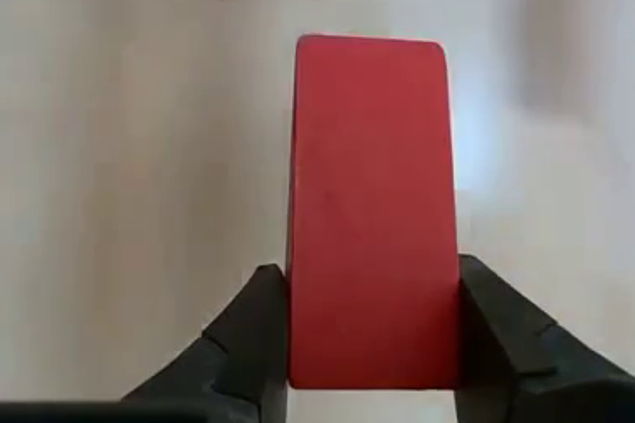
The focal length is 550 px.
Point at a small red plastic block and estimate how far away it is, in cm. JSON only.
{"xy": [373, 274], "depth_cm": 9.5}
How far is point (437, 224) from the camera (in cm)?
9.9
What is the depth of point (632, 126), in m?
0.207
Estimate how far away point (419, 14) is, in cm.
21.1
